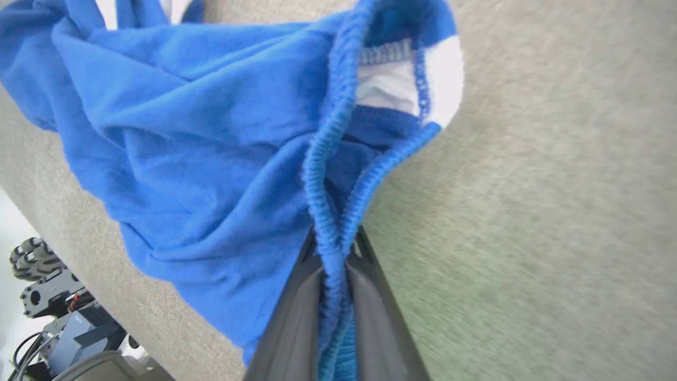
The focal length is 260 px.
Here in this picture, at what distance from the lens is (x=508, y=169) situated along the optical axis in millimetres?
115

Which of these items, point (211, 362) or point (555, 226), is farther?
point (211, 362)

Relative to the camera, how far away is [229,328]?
0.371ft

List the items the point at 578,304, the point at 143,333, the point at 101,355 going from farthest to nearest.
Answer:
the point at 101,355
the point at 143,333
the point at 578,304

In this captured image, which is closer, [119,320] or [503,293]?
[503,293]

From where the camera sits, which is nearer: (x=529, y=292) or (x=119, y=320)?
(x=529, y=292)

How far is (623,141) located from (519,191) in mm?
51

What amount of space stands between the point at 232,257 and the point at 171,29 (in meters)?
0.106

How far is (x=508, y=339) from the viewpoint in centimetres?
11.1

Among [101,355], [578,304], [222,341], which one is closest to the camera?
[578,304]

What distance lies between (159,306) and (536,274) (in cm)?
20.2

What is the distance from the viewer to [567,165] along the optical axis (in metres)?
0.111

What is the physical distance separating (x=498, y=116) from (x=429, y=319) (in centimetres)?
9.8

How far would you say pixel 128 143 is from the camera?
0.105 metres

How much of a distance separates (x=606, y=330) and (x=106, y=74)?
24.0 cm

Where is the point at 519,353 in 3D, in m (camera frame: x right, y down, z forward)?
(0.080, 0.072, 0.111)

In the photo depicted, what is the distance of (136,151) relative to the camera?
0.105 metres

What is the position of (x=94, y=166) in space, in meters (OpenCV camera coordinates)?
(-0.118, -0.011, 0.124)

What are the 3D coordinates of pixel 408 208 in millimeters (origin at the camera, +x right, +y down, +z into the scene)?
(33, 9, 121)

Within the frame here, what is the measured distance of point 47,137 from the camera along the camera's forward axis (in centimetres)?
17.4

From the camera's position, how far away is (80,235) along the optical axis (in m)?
0.173

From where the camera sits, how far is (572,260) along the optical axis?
4.27 inches

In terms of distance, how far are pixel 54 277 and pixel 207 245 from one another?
507 millimetres
